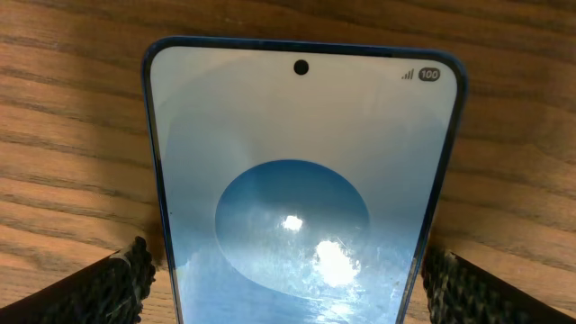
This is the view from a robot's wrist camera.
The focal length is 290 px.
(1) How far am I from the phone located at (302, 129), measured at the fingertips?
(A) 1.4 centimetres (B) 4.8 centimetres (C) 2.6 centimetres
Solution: B
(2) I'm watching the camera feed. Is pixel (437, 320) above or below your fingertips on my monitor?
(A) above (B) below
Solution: B
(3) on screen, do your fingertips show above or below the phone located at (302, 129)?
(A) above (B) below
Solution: B
